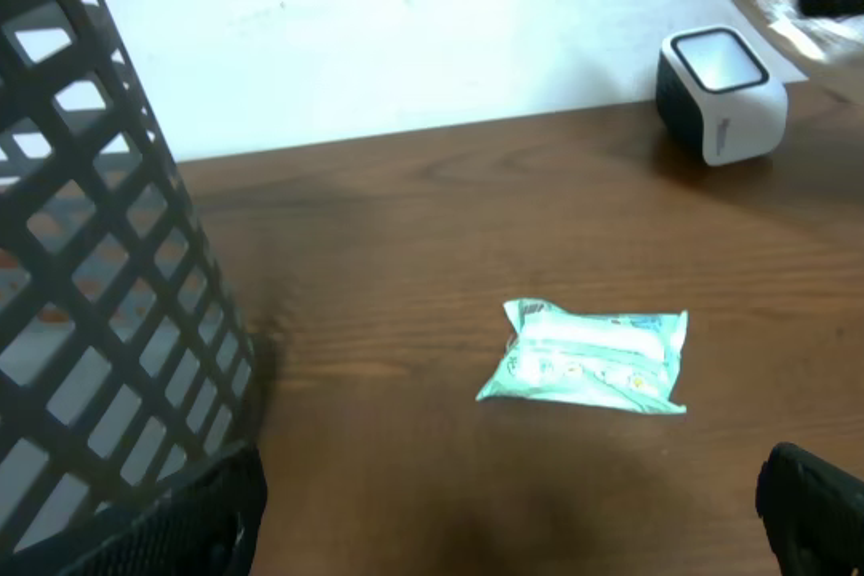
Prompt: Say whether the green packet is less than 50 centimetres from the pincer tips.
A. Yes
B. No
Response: A

